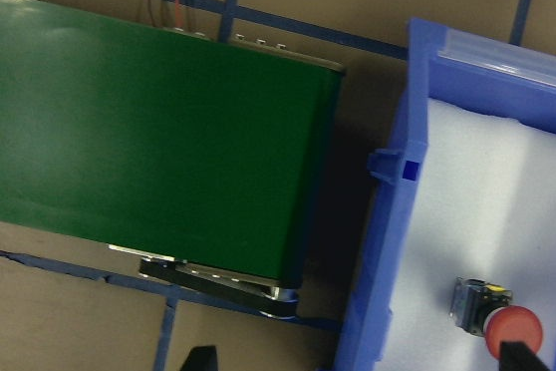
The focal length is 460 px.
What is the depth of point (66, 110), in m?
0.31
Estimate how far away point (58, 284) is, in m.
0.39
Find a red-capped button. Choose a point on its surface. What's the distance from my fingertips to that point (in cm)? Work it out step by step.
Where the fingertips would meet: at (354, 353), depth: about 16.0 cm
Red-capped button: at (512, 323), depth: about 30.2 cm
Forward = object depth - fingertip depth = 30.2 - 16.0 = 14.2 cm
Right of the fingertips: about 11.3 cm
Down from the fingertips: about 3.2 cm
Distance = sqrt(forward^2 + right^2 + down^2) = sqrt(14.2^2 + 11.3^2 + 3.2^2) = 18.4 cm
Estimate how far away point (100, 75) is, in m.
0.31
